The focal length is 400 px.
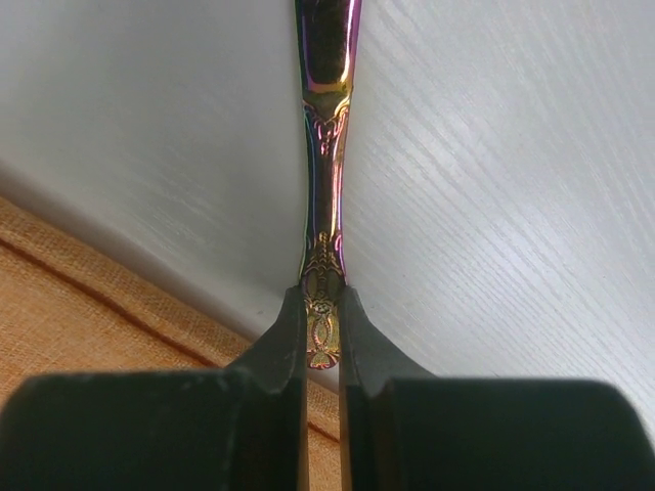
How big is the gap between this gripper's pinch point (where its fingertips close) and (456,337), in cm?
6.0

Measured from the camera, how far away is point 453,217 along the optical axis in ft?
0.448

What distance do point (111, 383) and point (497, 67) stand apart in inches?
4.74

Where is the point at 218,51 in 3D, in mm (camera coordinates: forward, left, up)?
(107, 30, 54)

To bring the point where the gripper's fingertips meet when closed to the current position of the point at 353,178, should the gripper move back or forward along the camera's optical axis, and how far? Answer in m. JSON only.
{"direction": "back", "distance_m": 0.022}

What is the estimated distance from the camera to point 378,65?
11.0 centimetres

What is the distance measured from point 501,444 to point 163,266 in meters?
0.133

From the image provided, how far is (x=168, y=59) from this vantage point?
10.7 centimetres

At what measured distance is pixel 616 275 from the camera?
15.3 cm

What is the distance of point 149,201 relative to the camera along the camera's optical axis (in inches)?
5.06

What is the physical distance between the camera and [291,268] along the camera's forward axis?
144 mm

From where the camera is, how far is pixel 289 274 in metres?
0.146

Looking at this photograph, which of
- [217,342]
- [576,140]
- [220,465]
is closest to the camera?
[220,465]

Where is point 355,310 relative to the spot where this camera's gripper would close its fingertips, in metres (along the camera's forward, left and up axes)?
(-0.032, -0.009, 0.000)

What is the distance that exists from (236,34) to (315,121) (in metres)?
0.030

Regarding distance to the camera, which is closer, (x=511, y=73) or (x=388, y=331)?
(x=511, y=73)

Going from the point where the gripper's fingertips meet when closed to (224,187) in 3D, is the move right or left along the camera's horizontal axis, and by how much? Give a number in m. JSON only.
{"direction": "left", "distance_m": 0.032}

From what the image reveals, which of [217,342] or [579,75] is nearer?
[579,75]

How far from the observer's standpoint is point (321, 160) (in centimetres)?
12.2

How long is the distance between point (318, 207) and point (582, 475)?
0.108 metres

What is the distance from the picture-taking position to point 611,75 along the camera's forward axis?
114 millimetres

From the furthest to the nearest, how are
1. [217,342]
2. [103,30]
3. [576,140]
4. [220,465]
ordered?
[217,342]
[576,140]
[103,30]
[220,465]

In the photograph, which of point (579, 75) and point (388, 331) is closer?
point (579, 75)

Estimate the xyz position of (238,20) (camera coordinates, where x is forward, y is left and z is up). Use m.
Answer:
(0.103, 0.023, 0.060)

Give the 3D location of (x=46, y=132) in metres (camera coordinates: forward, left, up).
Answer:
(0.116, 0.083, 0.035)
